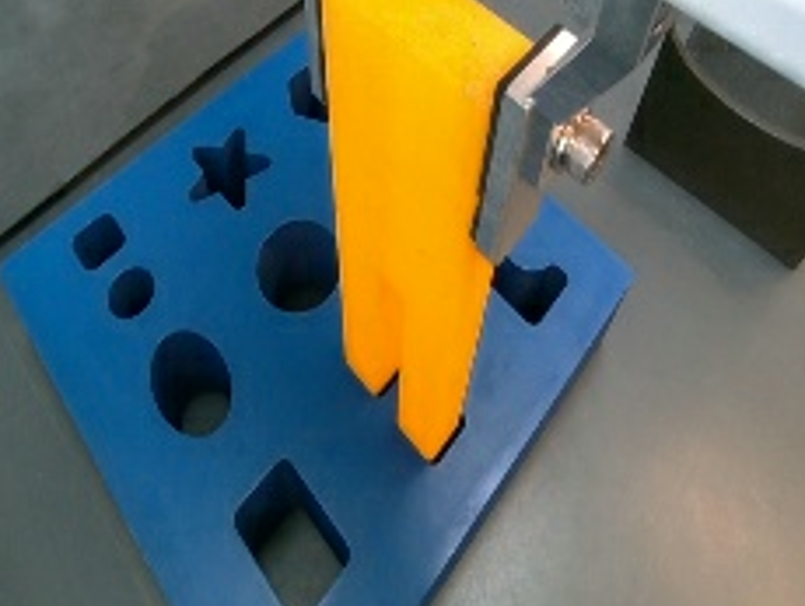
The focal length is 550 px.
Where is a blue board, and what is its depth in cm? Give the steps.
Location: (201, 278)
Endpoints: (50, 228), (485, 510)
Apparent span = sqrt((485 - 50)^2 + (510 - 228)^2) = 518 px
True span: about 24.0 cm
Distance from the camera = focal length * true span / apparent span = 550 * 24.0 / 518 = 25.5 cm
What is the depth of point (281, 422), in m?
0.238
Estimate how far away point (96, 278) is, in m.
0.271
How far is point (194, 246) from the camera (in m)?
0.280
